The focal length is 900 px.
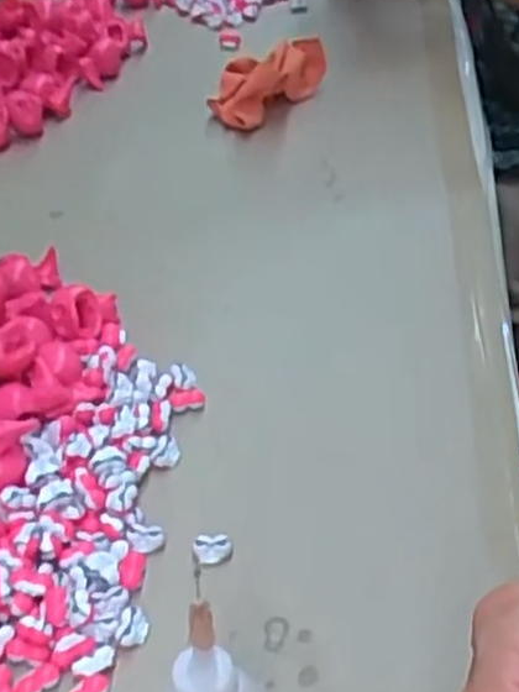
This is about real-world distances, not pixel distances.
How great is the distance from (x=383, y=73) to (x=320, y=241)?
8.42 inches

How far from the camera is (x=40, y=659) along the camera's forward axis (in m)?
0.295

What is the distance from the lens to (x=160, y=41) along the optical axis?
0.664 meters

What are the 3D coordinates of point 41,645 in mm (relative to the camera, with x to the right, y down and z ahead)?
(-73, 100, 298)

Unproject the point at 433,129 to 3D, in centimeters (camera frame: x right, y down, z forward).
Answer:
(10.6, -13.0, 55.8)

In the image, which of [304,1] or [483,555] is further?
[304,1]

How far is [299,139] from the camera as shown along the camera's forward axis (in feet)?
1.826

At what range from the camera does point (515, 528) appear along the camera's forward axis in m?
0.329

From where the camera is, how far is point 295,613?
31.1cm

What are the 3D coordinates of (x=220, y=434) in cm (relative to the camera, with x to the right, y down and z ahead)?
(-1.6, 3.7, 37.9)

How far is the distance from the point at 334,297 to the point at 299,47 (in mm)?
197

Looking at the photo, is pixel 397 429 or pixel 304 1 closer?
pixel 397 429

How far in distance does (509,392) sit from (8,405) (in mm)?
208

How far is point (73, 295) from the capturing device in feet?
1.339

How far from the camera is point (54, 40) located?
60.8cm

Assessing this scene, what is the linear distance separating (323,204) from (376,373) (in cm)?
12.5

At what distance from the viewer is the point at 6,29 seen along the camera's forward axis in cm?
63.1

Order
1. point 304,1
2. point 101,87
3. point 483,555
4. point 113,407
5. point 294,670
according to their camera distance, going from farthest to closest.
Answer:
point 304,1 > point 101,87 > point 113,407 > point 483,555 > point 294,670

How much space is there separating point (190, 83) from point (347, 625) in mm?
418

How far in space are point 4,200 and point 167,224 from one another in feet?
0.295

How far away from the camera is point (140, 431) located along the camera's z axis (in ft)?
1.206

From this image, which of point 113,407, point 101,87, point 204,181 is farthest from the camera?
point 101,87

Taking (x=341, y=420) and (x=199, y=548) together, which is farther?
(x=341, y=420)
